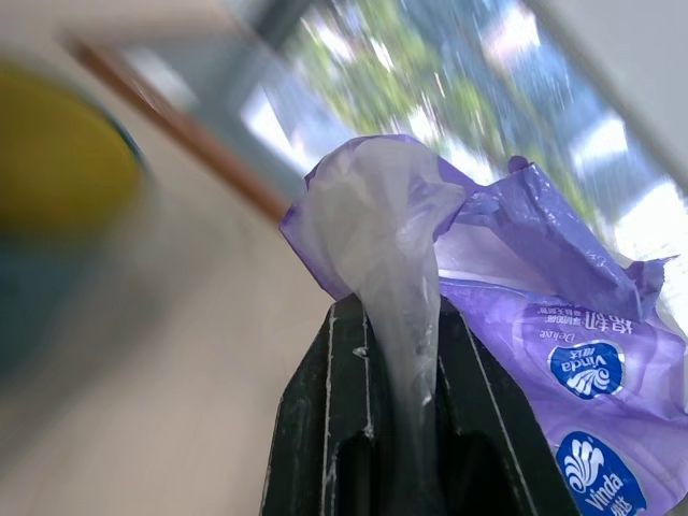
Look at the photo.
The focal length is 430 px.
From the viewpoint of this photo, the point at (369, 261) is 8.3 cm away.
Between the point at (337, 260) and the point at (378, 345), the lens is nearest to the point at (378, 345).
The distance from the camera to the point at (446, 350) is 6.6 cm.
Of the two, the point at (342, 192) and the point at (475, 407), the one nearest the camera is the point at (475, 407).
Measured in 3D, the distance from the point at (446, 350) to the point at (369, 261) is 2.4 cm.
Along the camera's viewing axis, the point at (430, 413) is 6.4 cm out.
